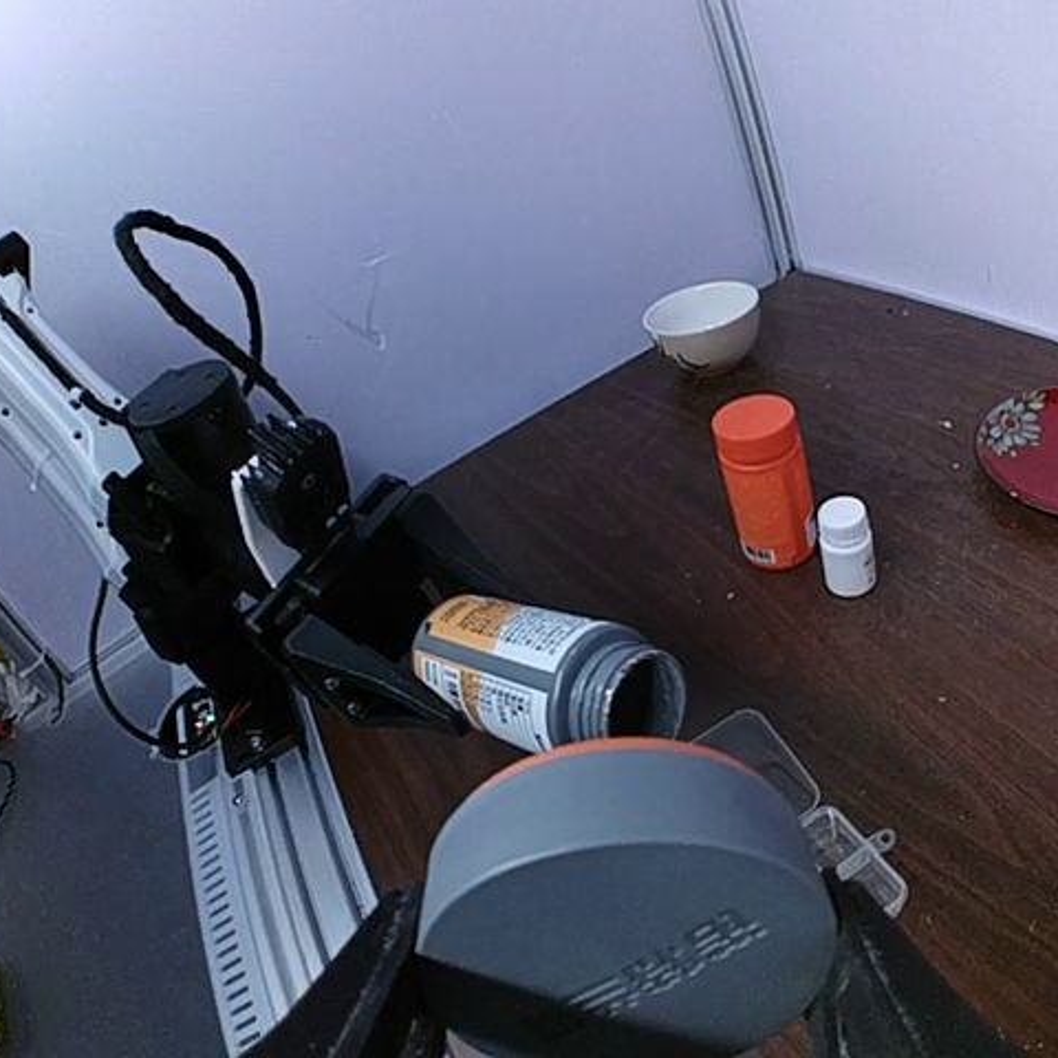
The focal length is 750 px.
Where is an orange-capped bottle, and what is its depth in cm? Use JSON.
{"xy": [759, 428], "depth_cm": 43.4}
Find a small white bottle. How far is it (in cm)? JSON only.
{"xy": [847, 538], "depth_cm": 42.7}
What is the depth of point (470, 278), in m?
0.744
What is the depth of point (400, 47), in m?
0.605
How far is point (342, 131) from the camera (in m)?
0.615
